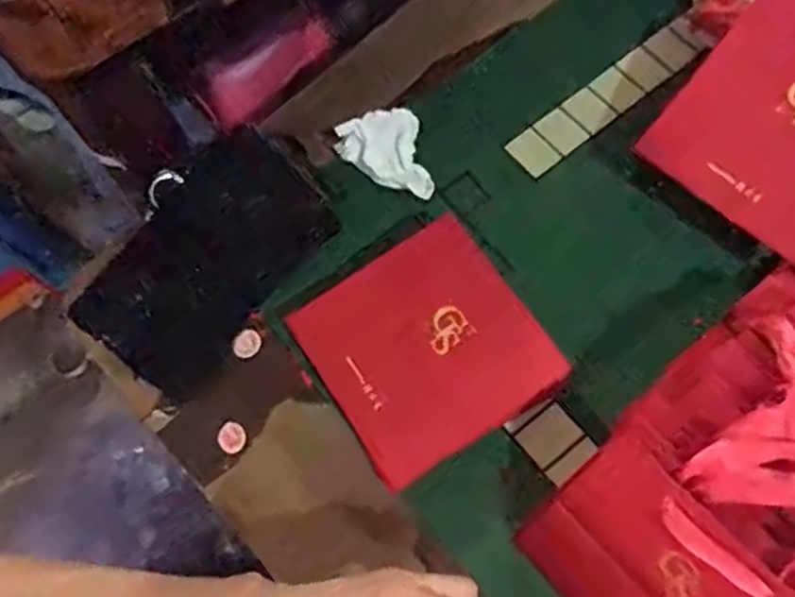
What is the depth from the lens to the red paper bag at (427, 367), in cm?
49.9
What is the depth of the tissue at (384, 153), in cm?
57.0
